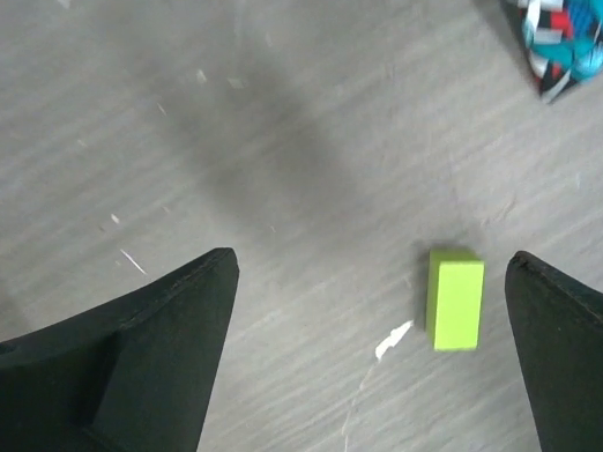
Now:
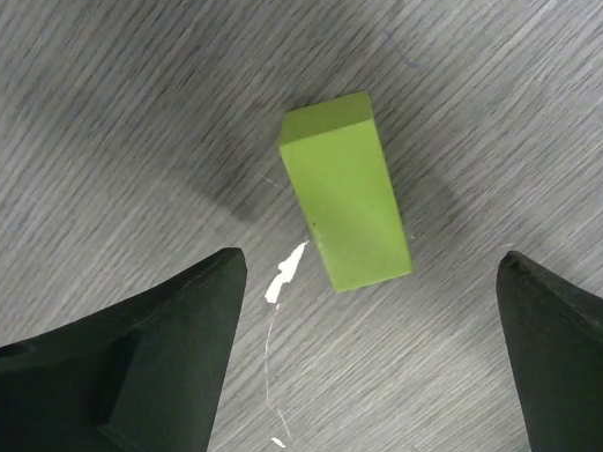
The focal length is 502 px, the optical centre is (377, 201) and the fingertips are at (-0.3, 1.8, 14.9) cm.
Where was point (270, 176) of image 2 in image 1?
[409, 279]
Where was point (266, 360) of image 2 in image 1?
[356, 396]
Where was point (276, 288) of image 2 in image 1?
[383, 348]
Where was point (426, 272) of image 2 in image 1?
[485, 352]
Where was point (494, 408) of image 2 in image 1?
out of view
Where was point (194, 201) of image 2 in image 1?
[365, 282]
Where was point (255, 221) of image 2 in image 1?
[391, 301]
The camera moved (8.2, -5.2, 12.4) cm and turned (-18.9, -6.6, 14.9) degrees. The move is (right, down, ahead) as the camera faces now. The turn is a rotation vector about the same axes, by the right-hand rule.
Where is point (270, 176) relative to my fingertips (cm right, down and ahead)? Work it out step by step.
In image 1: (409, 279)
Lens distortion: small
Corrected for the turn = (409, 279) rotated by (18.9, 6.6, -14.9) degrees = (466, 95)
Parallax in x = 466 − 270 = 196 px
Pixels from centre = 466 − 377 = 89 px
Depth = (focal length × move right − pixels from centre × move ahead) / parallax = (502 × 8.2 − 89 × 12.4) / 196 = (4116.4 − 1103.6) / 196 = 3012.8 / 196 = 15.4 cm
Right of the camera = (x − centre x) × depth / focal length = (270 − 377) × 15.4 / 502 = -3.3 cm
Down from the camera = (y − centre y) × depth / focal length = (176 − 201) × 15.4 / 502 = -0.8 cm
From the fingertips = (right, down, depth) − fingertips = (-3.3, -0.8, 15.4) − (-0.3, 1.8, 14.9) = (-3.0, -2.6, 0.5) cm
Would closing now pinch that exact spot? no
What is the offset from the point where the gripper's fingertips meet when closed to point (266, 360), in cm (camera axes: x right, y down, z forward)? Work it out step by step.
In image 1: (356, 396)
Lens distortion: small
Corrected for the turn = (356, 396) rotated by (18.9, 6.6, -14.9) degrees = (440, 215)
Parallax in x = 440 − 266 = 174 px
Pixels from centre = 440 − 377 = 63 px
Depth = (focal length × move right − pixels from centre × move ahead) / parallax = (502 × 8.2 − 63 × 12.4) / 174 = (4116.4 − 781.2) / 174 = 3335.2 / 174 = 19.2 cm
Right of the camera = (x − centre x) × depth / focal length = (266 − 377) × 19.2 / 502 = -4.2 cm
Down from the camera = (y − centre y) × depth / focal length = (360 − 201) × 19.2 / 502 = 6.1 cm
From the fingertips = (right, down, depth) − fingertips = (-4.2, 6.1, 19.2) − (-0.3, 1.8, 14.9) = (-3.9, 4.3, 4.3) cm
Would closing now pinch that exact spot? no
